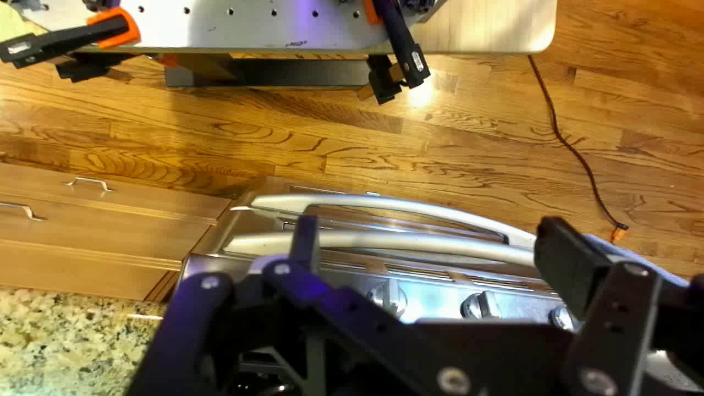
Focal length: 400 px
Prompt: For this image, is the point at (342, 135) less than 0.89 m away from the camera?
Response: nope

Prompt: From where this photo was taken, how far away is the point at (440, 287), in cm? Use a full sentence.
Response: The camera sees the point at (440, 287) at a depth of 54.8 cm.

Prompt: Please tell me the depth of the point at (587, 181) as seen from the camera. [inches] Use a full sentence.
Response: The distance from the camera to the point at (587, 181) is 67.8 in.

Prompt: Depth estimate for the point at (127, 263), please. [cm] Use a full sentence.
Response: The z-distance from the camera to the point at (127, 263) is 62.0 cm.

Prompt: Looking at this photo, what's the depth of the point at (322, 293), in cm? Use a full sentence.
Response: Relative to the camera, the point at (322, 293) sits at a depth of 9.9 cm.

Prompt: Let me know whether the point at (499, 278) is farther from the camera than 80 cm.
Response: nope

